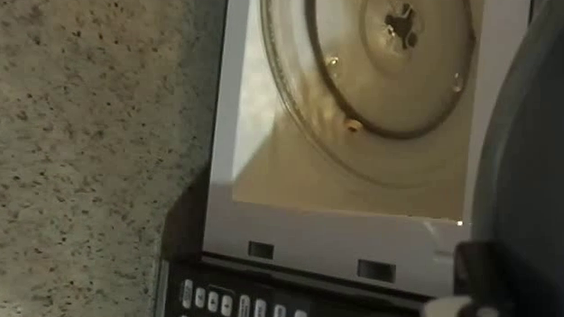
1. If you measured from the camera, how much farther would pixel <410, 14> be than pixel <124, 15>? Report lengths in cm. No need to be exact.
8
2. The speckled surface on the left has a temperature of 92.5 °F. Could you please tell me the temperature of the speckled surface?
The temperature of the speckled surface is 92.5 °F.
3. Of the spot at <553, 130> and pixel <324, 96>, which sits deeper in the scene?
pixel <324, 96>
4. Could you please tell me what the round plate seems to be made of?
The round plate seems to be made of clear glass.
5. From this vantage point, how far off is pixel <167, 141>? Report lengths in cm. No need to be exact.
48
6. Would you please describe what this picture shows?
The picture shows the inside of what looks like an open microwave with a round glass turntable, a panel of buttons along the bottom, a speckled surface on the left and a dark curved object on the right.
